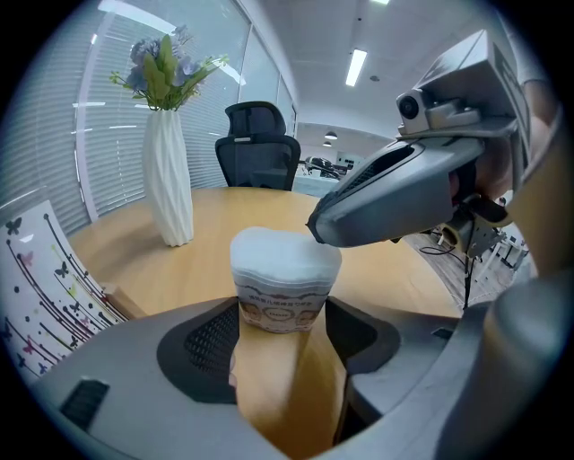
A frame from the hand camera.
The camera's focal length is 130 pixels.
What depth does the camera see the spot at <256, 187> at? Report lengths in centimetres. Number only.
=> 72
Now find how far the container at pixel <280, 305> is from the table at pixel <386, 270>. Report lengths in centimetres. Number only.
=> 20
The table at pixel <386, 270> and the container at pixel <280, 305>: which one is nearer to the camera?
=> container
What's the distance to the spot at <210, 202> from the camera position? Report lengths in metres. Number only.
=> 0.42
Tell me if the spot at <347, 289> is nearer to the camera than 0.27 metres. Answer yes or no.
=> yes
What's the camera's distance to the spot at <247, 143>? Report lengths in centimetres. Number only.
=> 58
